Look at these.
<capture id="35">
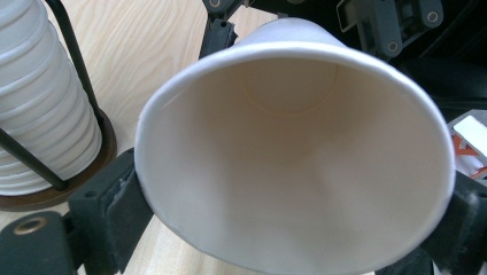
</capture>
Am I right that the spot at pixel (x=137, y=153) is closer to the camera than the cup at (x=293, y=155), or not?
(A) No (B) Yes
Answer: (B)
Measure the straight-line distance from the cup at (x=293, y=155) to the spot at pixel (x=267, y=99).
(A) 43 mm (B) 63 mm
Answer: (A)
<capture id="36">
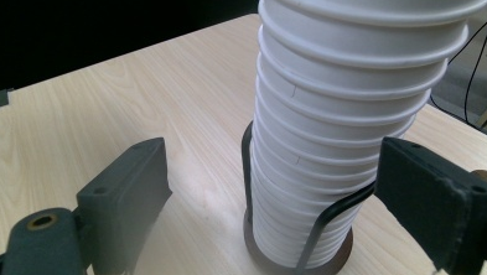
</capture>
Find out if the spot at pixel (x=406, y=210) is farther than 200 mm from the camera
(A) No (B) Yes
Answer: (A)
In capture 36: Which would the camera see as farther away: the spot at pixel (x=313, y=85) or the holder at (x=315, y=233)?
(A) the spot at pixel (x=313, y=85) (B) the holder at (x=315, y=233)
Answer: (B)
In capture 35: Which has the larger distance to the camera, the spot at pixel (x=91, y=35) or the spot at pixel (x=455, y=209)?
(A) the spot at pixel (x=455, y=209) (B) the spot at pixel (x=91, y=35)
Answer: (B)
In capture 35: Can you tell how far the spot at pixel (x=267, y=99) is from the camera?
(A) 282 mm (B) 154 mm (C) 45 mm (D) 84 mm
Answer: (B)
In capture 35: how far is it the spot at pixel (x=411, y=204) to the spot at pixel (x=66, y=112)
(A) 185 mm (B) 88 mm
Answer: (A)
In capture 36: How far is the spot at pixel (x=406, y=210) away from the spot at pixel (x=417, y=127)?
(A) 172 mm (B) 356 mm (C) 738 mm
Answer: (B)
